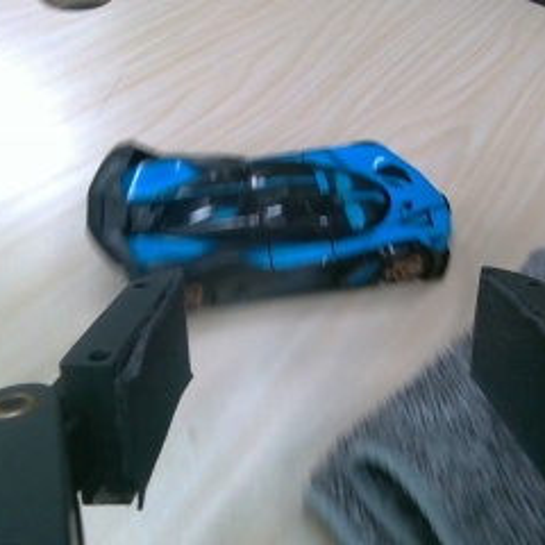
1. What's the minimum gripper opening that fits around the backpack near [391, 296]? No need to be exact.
No backpack in view, so I can't say.
2. Where in the image do you see the cloth, and how far from the camera (in millimetres)?
[437, 478], 159 mm
3. The car near [275, 223] width? No need to be exact.
60 mm
